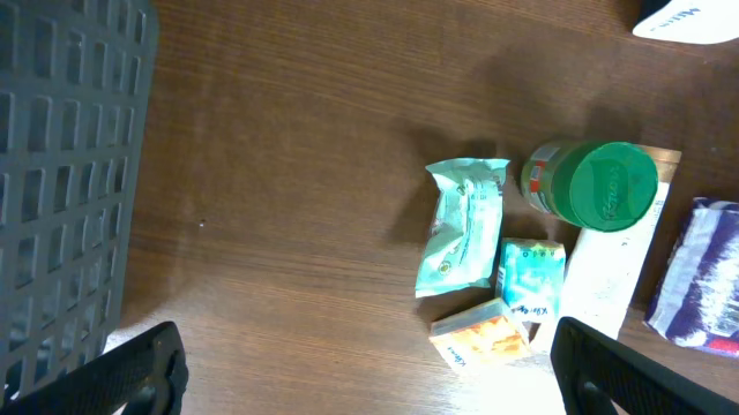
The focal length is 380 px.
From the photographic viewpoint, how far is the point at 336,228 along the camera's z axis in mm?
348

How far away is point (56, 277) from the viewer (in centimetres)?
23.9

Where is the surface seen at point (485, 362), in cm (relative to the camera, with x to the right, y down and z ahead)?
(10.5, 14.2, 34.4)

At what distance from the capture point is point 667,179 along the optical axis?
32.2 centimetres

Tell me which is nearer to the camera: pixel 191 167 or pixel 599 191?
pixel 599 191

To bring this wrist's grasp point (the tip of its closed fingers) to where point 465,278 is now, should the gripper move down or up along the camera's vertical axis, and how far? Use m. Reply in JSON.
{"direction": "down", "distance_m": 0.026}

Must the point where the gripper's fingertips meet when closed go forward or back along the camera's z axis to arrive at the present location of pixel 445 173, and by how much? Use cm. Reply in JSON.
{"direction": "forward", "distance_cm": 20.1}

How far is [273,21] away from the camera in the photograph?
1.031ft

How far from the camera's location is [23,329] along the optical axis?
0.217 metres

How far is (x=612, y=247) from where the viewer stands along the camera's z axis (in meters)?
0.324

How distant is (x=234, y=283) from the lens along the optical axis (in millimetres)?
353

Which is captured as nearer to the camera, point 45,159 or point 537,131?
point 45,159

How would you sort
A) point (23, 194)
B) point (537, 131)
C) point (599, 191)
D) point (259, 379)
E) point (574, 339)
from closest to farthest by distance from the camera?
point (574, 339)
point (23, 194)
point (599, 191)
point (537, 131)
point (259, 379)

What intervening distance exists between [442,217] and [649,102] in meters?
0.222

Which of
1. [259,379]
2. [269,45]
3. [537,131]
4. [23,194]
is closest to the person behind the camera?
[23,194]

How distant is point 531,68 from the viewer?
1.083 feet

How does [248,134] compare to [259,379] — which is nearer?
[248,134]

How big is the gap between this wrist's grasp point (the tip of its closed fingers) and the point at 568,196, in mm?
226

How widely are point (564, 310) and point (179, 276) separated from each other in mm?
365

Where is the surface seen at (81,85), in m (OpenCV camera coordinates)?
(-0.174, -0.074, 0.222)

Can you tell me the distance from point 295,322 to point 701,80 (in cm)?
44.0

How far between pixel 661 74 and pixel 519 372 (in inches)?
12.43

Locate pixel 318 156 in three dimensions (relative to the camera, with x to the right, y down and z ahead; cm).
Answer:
(-4.8, -4.7, 33.6)

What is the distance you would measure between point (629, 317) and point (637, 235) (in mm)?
114

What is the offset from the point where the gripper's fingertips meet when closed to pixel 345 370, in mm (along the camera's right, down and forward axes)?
(-25, 129, 280)

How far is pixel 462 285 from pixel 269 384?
0.218m

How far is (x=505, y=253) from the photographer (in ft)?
1.104
